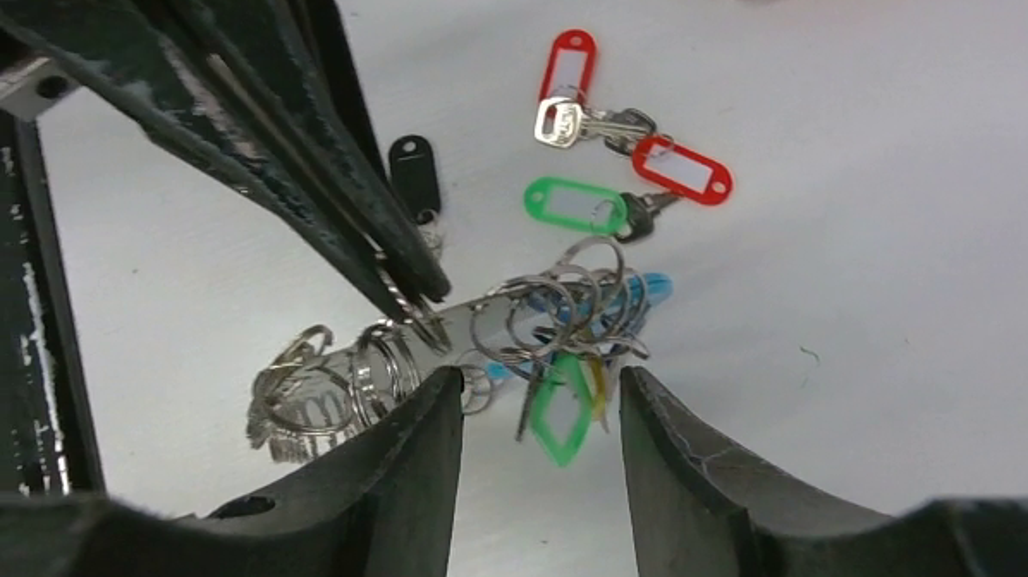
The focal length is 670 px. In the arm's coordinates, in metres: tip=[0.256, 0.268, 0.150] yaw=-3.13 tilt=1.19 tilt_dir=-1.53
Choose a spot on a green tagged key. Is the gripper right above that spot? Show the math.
Green tagged key: at (559, 201)
Going straight down, the gripper lands at: (562, 441)
Offset right in the picture: about -0.001 m
Offset up in the picture: about 0.109 m
Picture right, in the arm's axes = (cos(yaw), sin(yaw)) = (cos(-3.13), sin(-3.13)) = (-1.000, -0.012)
Picture up, in the arm's axes = (-sin(yaw), cos(yaw)) = (0.012, -1.000)
Move = offset right * picture right + offset up * picture up = -0.001 * (-1.000, -0.012) + 0.109 * (0.012, -1.000) = (0.002, -0.109) m
New position = tip + move = (0.256, 0.268) + (0.002, -0.109) = (0.258, 0.159) m
Distance to move = sqrt(0.002^2 + (-0.109)^2) = 0.109 m
Lined up (within 0.02 m)? 0.109 >= 0.02, so no
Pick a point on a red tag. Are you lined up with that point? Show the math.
Red tag: at (662, 162)
Going straight down, the gripper lands at: (562, 441)
Offset right in the picture: about 0.046 m
Offset up in the picture: about 0.126 m
Picture right, in the arm's axes = (cos(yaw), sin(yaw)) = (cos(-3.13), sin(-3.13)) = (-1.000, -0.012)
Picture up, in the arm's axes = (-sin(yaw), cos(yaw)) = (0.012, -1.000)
Move = offset right * picture right + offset up * picture up = 0.046 * (-1.000, -0.012) + 0.126 * (0.012, -1.000) = (-0.044, -0.127) m
New position = tip + move = (0.256, 0.268) + (-0.044, -0.127) = (0.212, 0.141) m
Distance to move = sqrt((-0.044)^2 + (-0.127)^2) = 0.134 m
Lined up (within 0.02 m)? 0.134 >= 0.02, so no
